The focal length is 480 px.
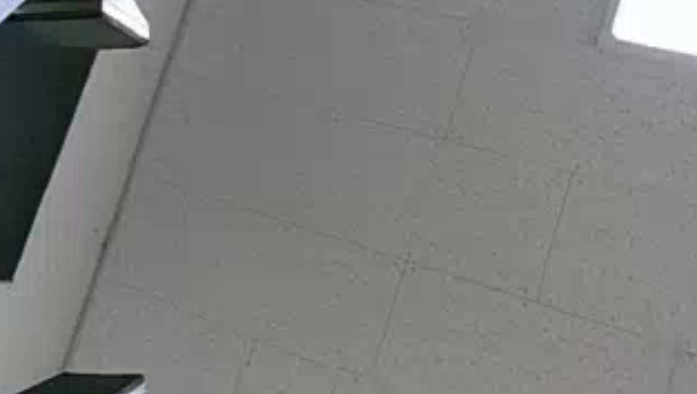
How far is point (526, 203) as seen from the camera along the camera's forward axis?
1.054 m

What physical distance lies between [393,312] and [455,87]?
548 millimetres

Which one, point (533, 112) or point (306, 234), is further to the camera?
point (306, 234)

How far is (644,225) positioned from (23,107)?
129.6 centimetres

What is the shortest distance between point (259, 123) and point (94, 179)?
43.4 centimetres

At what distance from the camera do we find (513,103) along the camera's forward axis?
1.094 meters

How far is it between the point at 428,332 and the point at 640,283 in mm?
460

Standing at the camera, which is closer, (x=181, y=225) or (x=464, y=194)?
(x=464, y=194)

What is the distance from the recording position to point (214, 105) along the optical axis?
4.290 ft

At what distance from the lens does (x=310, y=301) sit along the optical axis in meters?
1.158

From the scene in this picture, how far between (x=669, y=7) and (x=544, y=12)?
267mm

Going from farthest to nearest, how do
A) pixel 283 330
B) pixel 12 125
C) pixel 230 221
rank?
pixel 230 221
pixel 283 330
pixel 12 125

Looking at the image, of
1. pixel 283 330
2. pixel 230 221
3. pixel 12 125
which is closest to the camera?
pixel 12 125

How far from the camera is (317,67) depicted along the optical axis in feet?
4.073

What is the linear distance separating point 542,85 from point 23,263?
1245 millimetres

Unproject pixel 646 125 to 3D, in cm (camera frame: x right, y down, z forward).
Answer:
(64.7, -15.5, 100.8)

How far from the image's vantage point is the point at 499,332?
1.030m

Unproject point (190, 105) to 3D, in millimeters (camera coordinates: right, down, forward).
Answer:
(-424, -246, 1328)

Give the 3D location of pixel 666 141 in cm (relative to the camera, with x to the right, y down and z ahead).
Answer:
(68.3, -12.0, 99.3)

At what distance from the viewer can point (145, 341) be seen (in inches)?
49.75

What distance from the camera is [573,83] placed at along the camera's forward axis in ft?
3.486

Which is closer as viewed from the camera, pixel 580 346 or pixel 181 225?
pixel 580 346

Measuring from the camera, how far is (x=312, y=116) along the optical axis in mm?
1225
